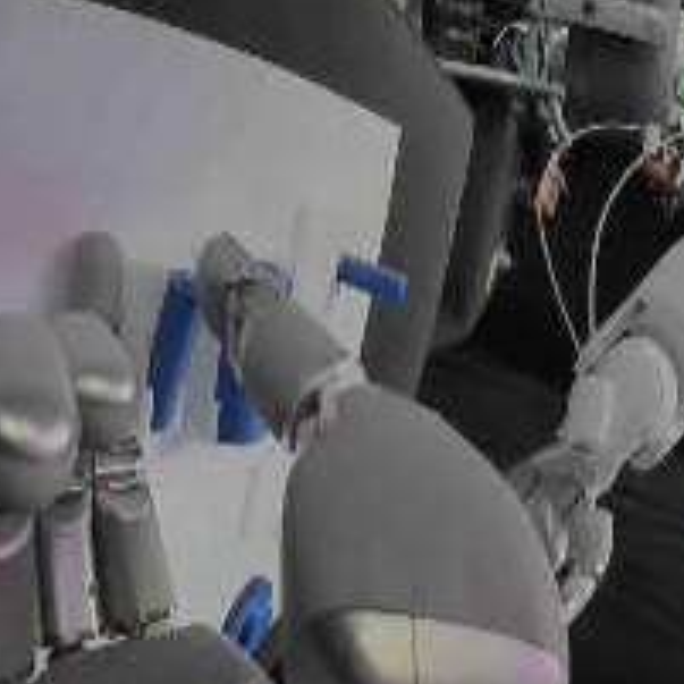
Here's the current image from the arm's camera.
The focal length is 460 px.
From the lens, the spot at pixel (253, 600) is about 316mm away.
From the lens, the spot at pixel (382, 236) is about 388mm away.
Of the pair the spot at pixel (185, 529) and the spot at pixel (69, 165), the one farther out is the spot at pixel (185, 529).
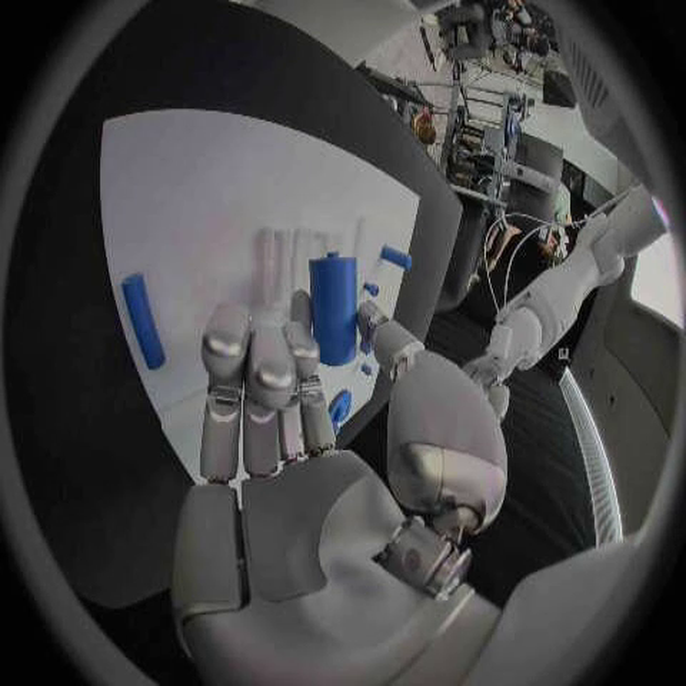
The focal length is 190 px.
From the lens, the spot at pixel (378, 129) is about 165mm away.
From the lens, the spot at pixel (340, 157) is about 150mm away.
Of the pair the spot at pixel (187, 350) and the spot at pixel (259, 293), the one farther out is the spot at pixel (259, 293).
